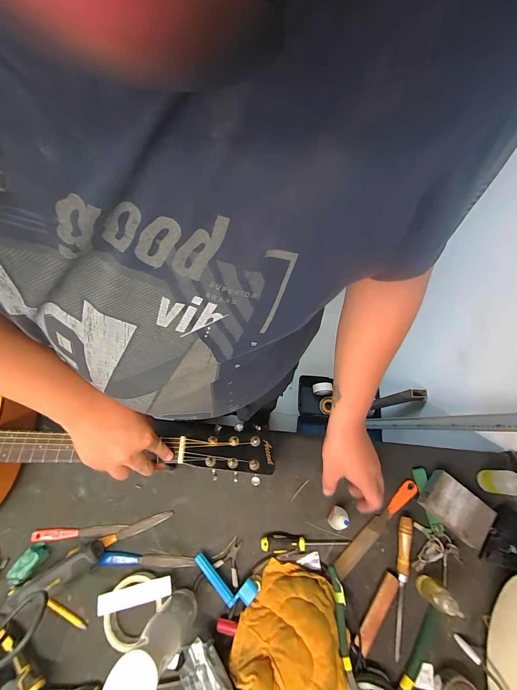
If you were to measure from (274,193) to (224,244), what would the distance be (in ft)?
0.138

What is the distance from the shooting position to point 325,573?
1.494 feet

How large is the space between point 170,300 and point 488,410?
713 mm

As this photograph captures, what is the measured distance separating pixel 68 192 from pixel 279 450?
0.516 meters

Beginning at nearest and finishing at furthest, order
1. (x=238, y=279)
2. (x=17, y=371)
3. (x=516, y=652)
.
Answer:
(x=238, y=279) → (x=17, y=371) → (x=516, y=652)

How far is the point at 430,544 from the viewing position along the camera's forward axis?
467mm

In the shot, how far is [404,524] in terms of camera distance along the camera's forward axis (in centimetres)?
47.0

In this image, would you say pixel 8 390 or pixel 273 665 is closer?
pixel 8 390

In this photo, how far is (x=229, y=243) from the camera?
6.74 inches

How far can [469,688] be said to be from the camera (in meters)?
0.375

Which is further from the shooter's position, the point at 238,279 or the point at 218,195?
the point at 238,279

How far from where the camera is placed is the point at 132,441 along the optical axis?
36.9 cm

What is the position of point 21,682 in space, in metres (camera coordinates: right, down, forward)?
(-0.348, 0.496, 0.401)

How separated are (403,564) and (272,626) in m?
0.230

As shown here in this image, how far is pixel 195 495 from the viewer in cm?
52.0

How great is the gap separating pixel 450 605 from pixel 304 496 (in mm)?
236

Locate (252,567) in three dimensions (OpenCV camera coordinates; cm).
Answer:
(-1.0, 38.4, 47.0)

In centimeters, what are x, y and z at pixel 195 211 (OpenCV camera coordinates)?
(-3.6, -7.8, 15.8)

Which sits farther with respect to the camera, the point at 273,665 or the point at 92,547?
the point at 92,547

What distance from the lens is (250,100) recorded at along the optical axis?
121 millimetres

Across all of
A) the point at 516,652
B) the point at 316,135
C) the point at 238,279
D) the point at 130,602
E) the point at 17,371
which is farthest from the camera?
the point at 130,602

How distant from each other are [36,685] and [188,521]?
282mm

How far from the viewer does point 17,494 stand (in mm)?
534
